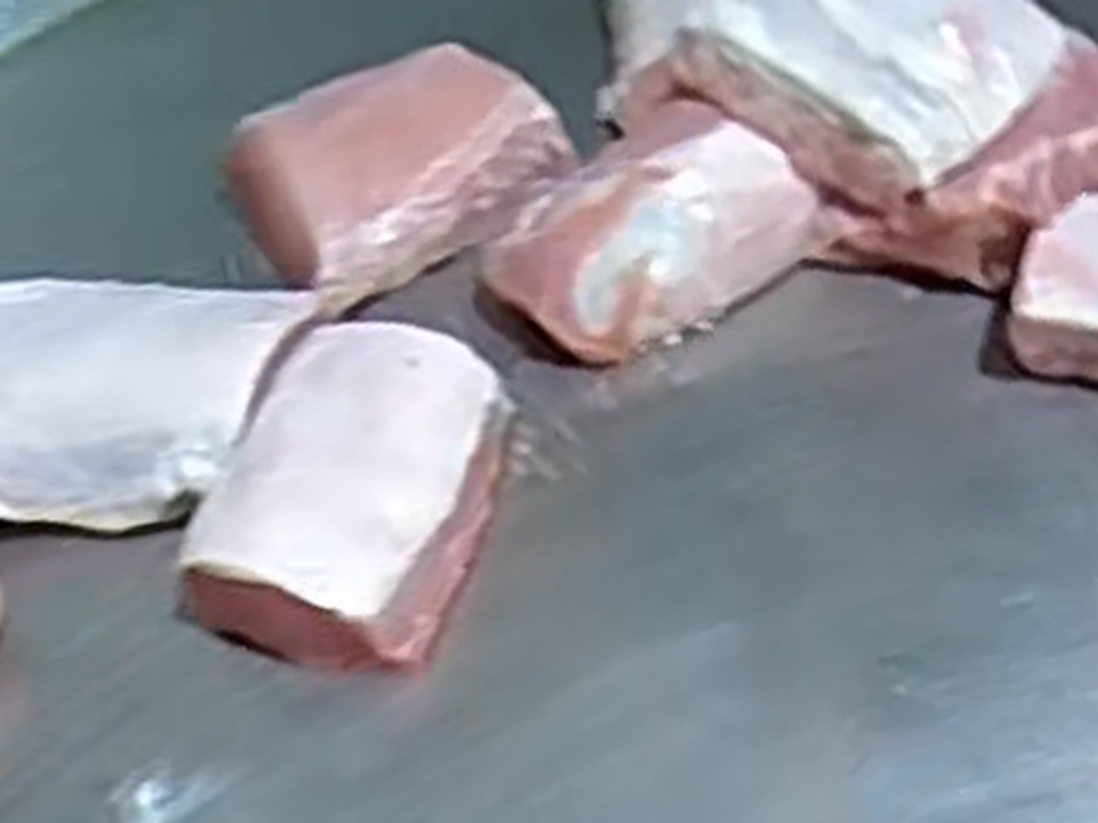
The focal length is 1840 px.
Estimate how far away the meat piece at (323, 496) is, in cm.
82.7
